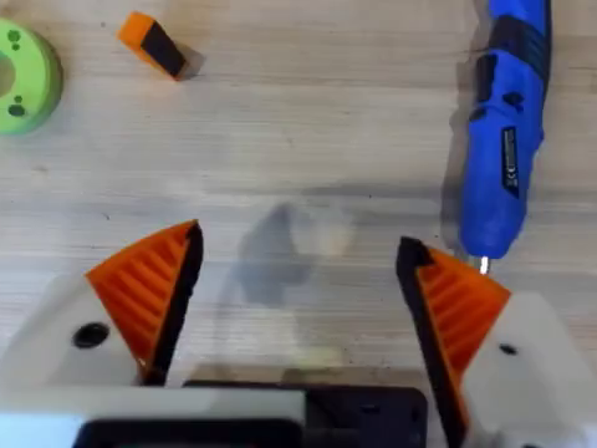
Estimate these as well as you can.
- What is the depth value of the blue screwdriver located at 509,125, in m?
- about 0.324 m
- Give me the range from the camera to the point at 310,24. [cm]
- about 36.2 cm
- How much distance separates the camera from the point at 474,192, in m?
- about 0.333 m
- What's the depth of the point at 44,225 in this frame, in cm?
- about 37.0 cm
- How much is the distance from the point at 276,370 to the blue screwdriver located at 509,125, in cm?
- about 25.9 cm
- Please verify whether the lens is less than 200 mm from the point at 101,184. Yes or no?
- no
